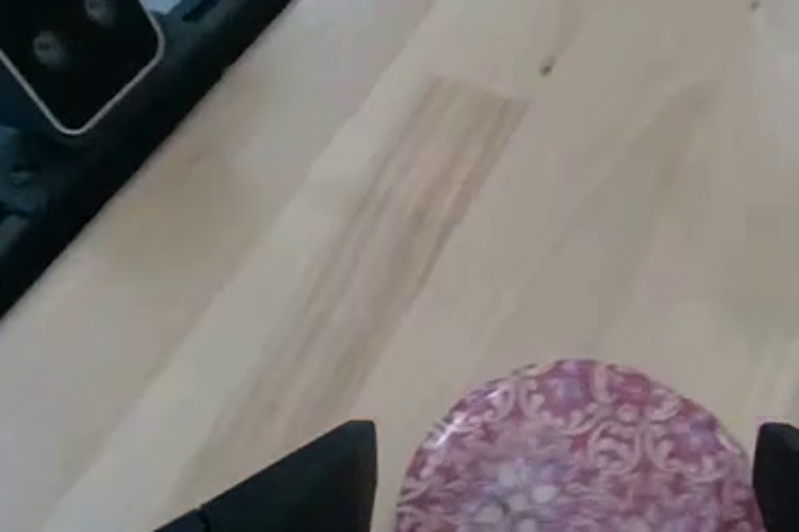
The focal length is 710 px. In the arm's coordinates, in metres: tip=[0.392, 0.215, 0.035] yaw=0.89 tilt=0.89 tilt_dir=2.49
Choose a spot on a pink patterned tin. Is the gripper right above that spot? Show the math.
Pink patterned tin: pixel (576, 522)
Where the gripper would land: (575, 454)
Offset right in the image ≈ 0.000 m
Offset up in the image ≈ -0.009 m
Image right, in the arm's axes = (cos(yaw), sin(yaw)) = (cos(0.89), sin(0.89)) = (0.629, 0.777)
Image up, in the arm's axes = (-sin(yaw), cos(yaw)) = (-0.777, 0.629)
Move = offset right · image right + offset up · image up = 0.000 · (0.629, 0.777) + (-0.009) · (-0.777, 0.629) = (0.007, -0.006) m
Goal = tip + move = (0.392, 0.215) + (0.007, -0.006) = (0.399, 0.209) m
Distance to move = √(0.007² + (-0.006)²) = 0.009 m
Lined up (within 0.02 m)? 0.009 < 0.02, so yes
